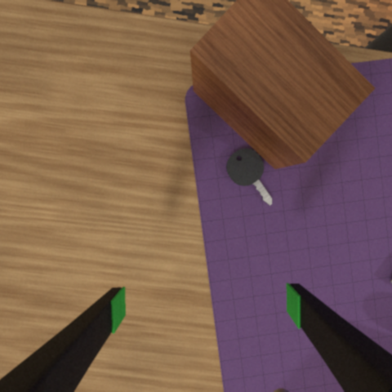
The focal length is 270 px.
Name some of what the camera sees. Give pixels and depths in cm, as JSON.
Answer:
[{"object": "block", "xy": [275, 80], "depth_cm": 13.7}]

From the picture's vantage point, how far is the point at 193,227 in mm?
200

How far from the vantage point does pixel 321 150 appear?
0.196 m

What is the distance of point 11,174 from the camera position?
202mm

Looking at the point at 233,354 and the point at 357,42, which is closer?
the point at 233,354

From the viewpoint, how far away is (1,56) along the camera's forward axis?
199 millimetres

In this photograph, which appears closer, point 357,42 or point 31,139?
point 31,139

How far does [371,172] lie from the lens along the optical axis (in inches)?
7.70

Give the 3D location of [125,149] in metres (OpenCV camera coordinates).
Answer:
(-0.051, -0.034, 0.199)

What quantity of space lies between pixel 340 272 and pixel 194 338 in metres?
0.122

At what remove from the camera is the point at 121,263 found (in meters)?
0.203

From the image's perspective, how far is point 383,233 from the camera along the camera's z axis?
197mm

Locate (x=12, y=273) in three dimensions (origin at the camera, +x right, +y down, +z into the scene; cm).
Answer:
(-13.5, 5.7, 20.5)

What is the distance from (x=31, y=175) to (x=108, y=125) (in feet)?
0.217

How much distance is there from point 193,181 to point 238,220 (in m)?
0.045

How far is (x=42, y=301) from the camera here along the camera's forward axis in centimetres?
20.5

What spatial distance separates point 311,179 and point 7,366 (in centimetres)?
26.7
